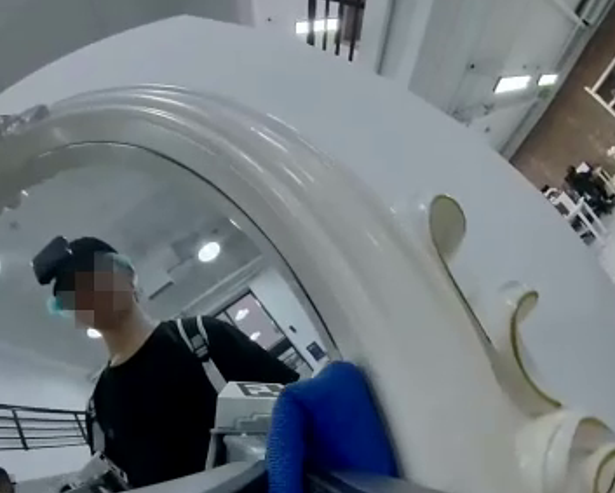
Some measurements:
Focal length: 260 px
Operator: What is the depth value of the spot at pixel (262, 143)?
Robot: 15.1 centimetres
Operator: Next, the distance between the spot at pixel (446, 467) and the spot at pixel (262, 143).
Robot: 17.9 centimetres
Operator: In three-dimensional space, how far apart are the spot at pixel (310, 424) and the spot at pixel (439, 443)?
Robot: 5.3 centimetres
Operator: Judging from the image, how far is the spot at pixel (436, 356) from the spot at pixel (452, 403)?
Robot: 2.0 centimetres
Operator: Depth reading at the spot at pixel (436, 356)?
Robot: 9.5 centimetres
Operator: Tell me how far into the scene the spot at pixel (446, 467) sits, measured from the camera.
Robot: 7.2 centimetres
